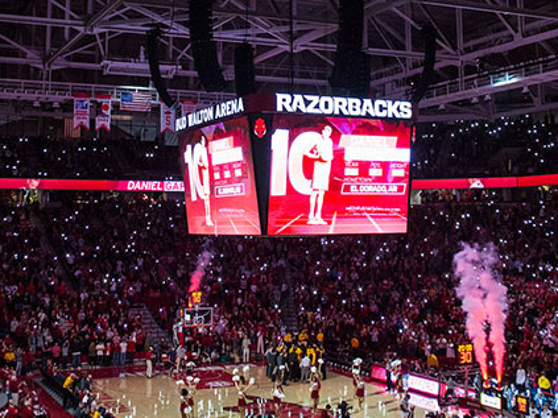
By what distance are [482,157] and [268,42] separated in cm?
1669

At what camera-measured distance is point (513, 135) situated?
119 ft

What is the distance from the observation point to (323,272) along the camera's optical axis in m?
33.2

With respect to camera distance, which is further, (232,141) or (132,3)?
(132,3)

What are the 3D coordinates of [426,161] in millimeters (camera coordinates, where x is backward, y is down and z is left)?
(-39157, -2470, -7676)

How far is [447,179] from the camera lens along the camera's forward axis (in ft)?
117

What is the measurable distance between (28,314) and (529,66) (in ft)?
63.3

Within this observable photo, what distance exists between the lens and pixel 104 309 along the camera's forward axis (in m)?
29.2

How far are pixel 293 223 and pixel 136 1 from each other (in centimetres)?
817

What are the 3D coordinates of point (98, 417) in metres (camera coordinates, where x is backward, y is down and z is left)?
(-16.56, 4.57, 3.96)

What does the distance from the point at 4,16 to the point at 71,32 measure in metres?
5.19

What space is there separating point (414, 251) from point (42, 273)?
1602cm

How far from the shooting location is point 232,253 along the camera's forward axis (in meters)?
34.8

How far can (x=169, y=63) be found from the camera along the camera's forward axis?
89.4ft

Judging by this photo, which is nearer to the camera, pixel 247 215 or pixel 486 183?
pixel 247 215

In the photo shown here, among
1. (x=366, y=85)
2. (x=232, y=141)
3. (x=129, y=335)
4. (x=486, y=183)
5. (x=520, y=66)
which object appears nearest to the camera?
(x=232, y=141)

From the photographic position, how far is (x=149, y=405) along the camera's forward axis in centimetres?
2124

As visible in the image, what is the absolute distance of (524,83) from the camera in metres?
24.2

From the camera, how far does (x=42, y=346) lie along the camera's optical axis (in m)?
26.0

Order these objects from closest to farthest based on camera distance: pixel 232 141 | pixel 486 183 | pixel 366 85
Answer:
pixel 232 141, pixel 366 85, pixel 486 183

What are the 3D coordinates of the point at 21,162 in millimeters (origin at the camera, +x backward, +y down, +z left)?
(-36523, -2237, 12452)

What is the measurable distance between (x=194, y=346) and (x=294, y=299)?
652 cm

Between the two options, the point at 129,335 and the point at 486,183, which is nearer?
the point at 129,335
